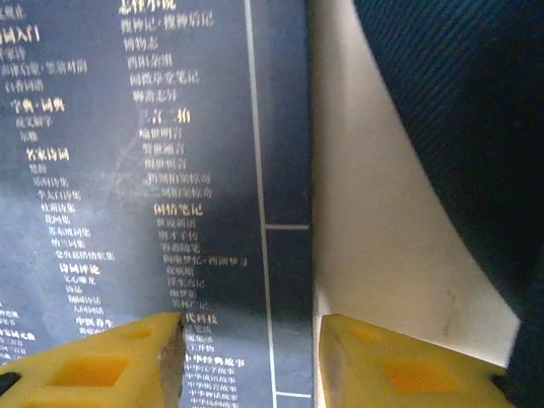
required lateral move for the cover located at (127, 149): left
fingertip approach distance the cover located at (127, 149) (mm): 8
the cover located at (127, 149) vertical alignment error from the gripper axis, hand camera (mm; count up as positive): +43
